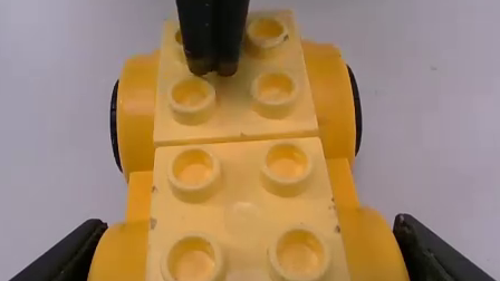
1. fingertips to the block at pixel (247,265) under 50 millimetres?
Yes.
